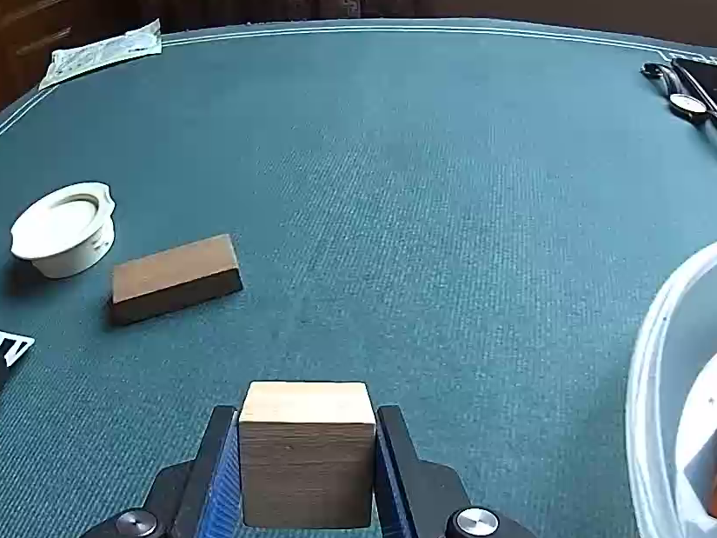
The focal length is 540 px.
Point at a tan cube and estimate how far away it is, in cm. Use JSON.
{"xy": [306, 433], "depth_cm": 10.9}
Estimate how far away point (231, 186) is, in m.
0.31
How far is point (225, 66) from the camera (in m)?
0.46
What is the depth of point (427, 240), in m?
0.25
